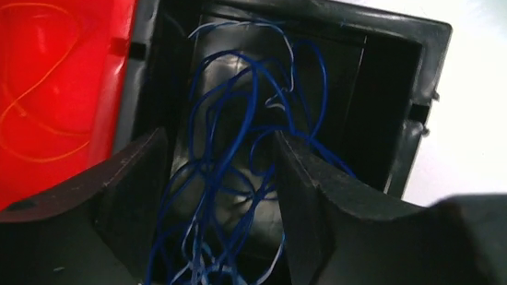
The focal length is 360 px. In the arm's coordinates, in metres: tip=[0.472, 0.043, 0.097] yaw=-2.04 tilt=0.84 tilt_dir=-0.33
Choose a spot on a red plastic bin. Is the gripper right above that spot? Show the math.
Red plastic bin: at (34, 17)
Spot straight below the gripper: (242, 116)
Offset right in the image ≈ -0.133 m
Offset up in the image ≈ 0.064 m
Image right, in the arm's axes = (cos(yaw), sin(yaw)) = (cos(-2.04), sin(-2.04)) = (-0.452, -0.892)
Image up, in the arm's axes = (-sin(yaw), cos(yaw)) = (0.892, -0.452)
Move = offset right × image right + offset up × image up = -0.133 × (-0.452, -0.892) + 0.064 × (0.892, -0.452) = (0.117, 0.090) m
Goal = tip + move = (0.472, 0.043) + (0.117, 0.090) = (0.589, 0.133) m
Length of the move = √(0.117² + 0.090²) = 0.148 m
Lined up (within 0.02 m)? 0.148 ≥ 0.02, so no
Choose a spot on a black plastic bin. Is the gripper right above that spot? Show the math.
Black plastic bin: at (383, 54)
Spot straight below the gripper: (242, 116)
Offset right in the image ≈ 0.074 m
Offset up in the image ≈ 0.034 m
Image right, in the arm's axes = (cos(yaw), sin(yaw)) = (cos(-2.04), sin(-2.04)) = (-0.452, -0.892)
Image up, in the arm's axes = (-sin(yaw), cos(yaw)) = (0.892, -0.452)
Move = offset right × image right + offset up × image up = 0.074 × (-0.452, -0.892) + 0.034 × (0.892, -0.452) = (-0.003, -0.081) m
Goal = tip + move = (0.472, 0.043) + (-0.003, -0.081) = (0.469, -0.038) m
Length of the move = √((-0.003)² + (-0.081)²) = 0.081 m
Lined up (within 0.02 m)? 0.081 ≥ 0.02, so no
